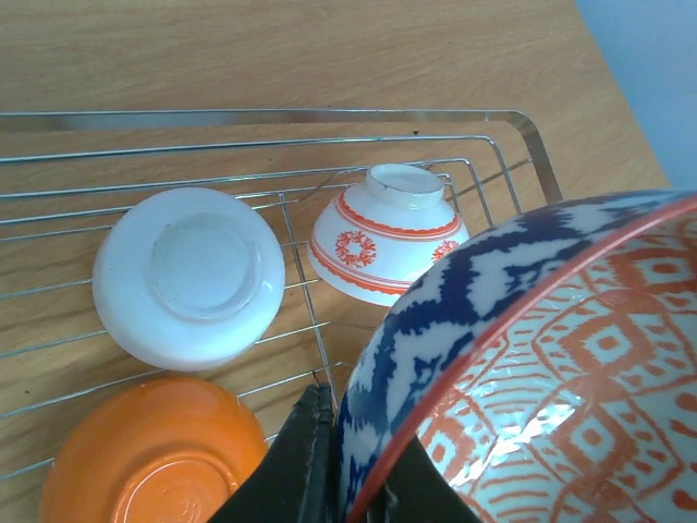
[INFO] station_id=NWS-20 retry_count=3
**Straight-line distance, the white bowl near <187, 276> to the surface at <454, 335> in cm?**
Roughly 18.5 cm.

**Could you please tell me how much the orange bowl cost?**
I'm sorry, but the photo doesn't show what it cost.

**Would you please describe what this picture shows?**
A dark gripper holds a blue, white and red patterned bowl near a metal wire rack, where an orange bowl, a plain white bowl and a white bowl with red decoration sit upside down.

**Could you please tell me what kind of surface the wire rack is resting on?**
A light wood-look surface.

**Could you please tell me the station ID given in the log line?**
The station ID is NWS-20.

